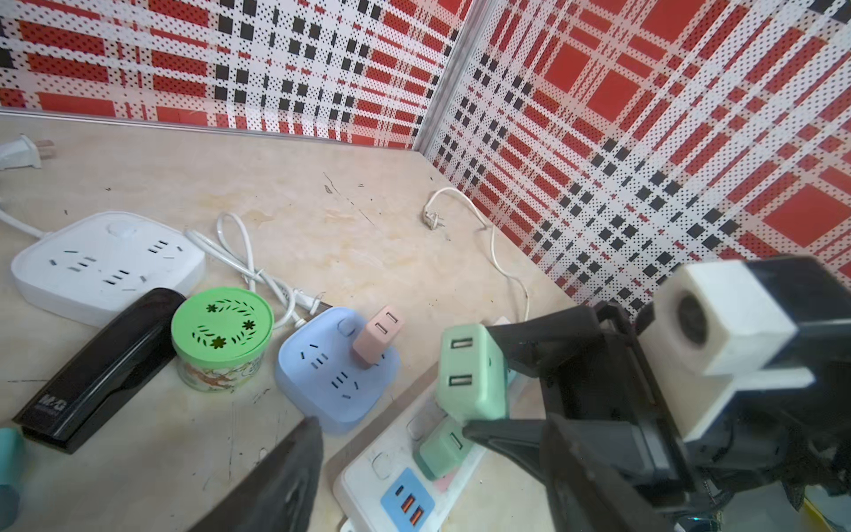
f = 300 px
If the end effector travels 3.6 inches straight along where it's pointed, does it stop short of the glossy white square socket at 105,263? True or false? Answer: true
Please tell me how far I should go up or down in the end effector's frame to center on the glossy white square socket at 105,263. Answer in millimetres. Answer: Shift 23 millimetres down.
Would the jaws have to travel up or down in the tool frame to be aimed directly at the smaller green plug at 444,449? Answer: To aim directly at the smaller green plug at 444,449, the end effector must shift, in its own frame, down.
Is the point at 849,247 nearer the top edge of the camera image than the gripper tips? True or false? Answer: True.
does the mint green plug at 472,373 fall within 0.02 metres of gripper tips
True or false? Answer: false
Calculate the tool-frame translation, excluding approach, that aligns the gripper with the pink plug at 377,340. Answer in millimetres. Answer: To line the gripper up with the pink plug at 377,340 in its own frame, it should move 46 millimetres left and 89 millimetres down.
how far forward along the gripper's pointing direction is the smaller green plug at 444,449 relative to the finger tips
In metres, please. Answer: Estimated 0.082 metres.
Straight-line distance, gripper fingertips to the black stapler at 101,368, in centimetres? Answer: roughly 23.6 centimetres
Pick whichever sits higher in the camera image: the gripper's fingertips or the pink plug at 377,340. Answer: The pink plug at 377,340 is higher in the camera image.
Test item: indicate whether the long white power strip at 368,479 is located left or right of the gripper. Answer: Left, as far as I can tell.
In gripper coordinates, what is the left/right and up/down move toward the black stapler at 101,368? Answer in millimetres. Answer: The sideways and vertical offset from the gripper's axis to the black stapler at 101,368 is 213 millimetres left and 56 millimetres down.
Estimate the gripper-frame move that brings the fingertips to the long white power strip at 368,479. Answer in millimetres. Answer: It's 47 millimetres left, 153 millimetres down and 74 millimetres forward in the gripper's frame.
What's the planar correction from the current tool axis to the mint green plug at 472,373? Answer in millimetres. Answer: The sideways and vertical offset from the gripper's axis to the mint green plug at 472,373 is 21 millimetres right and 21 millimetres down.
